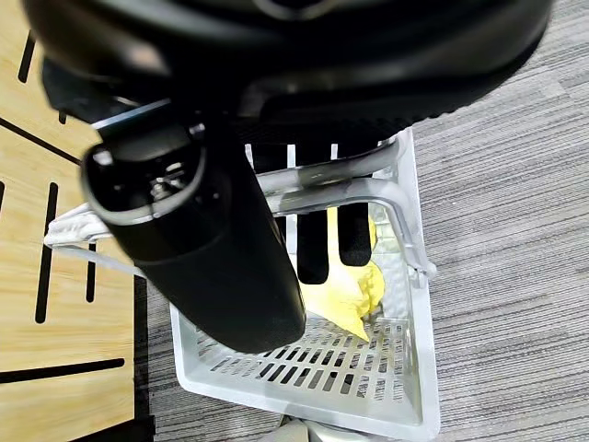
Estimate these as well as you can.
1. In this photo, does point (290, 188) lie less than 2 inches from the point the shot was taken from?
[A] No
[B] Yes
[A] No
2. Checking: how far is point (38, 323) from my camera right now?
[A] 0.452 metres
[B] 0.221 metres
[A] 0.452 metres
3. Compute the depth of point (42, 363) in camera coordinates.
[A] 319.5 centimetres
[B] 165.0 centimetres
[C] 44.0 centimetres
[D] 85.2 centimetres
[C] 44.0 centimetres
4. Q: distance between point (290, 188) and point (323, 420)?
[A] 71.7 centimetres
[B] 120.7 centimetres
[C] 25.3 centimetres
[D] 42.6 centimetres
[C] 25.3 centimetres
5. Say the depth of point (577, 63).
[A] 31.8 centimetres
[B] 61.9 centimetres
[B] 61.9 centimetres
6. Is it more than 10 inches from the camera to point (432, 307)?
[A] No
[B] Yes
[B] Yes
